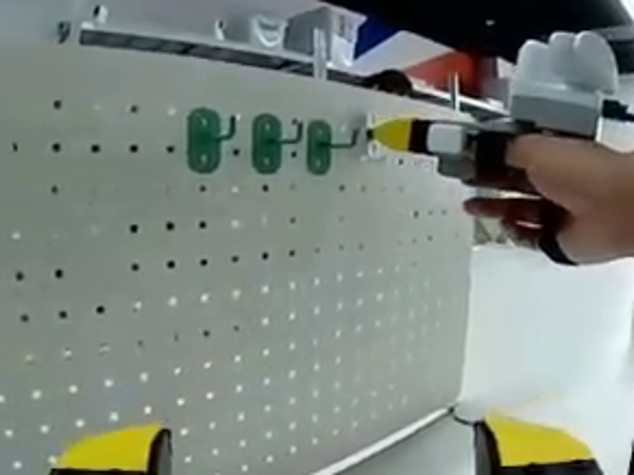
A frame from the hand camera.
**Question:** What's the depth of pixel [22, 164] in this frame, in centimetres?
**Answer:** The camera is 23.0 centimetres from pixel [22, 164].

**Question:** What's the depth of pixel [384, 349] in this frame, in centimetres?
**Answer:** The camera is 45.2 centimetres from pixel [384, 349].

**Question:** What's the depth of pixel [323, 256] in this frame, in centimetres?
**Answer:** The camera is 38.7 centimetres from pixel [323, 256].

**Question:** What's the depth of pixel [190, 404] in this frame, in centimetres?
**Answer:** The camera is 31.9 centimetres from pixel [190, 404].

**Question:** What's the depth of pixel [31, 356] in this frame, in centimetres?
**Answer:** The camera is 24.4 centimetres from pixel [31, 356].

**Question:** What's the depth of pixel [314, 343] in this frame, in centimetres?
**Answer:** The camera is 39.0 centimetres from pixel [314, 343].

